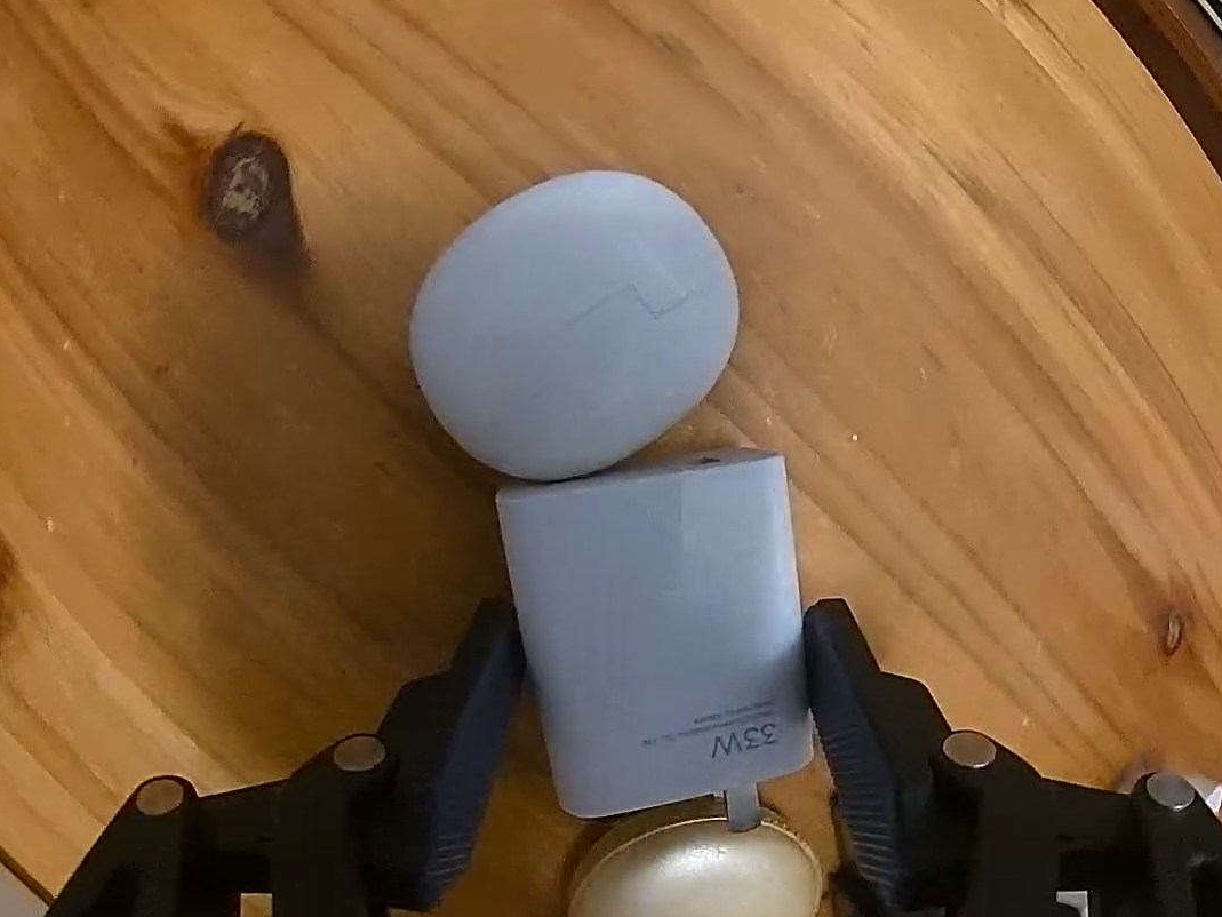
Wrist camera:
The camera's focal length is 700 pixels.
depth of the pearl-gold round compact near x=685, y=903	11.4 centimetres
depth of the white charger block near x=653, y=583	10.2 centimetres
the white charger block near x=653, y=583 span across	4.3 centimetres
